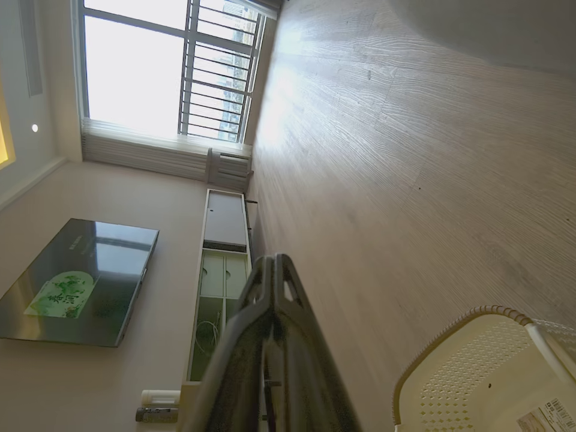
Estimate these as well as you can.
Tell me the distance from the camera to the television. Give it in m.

1.89 metres

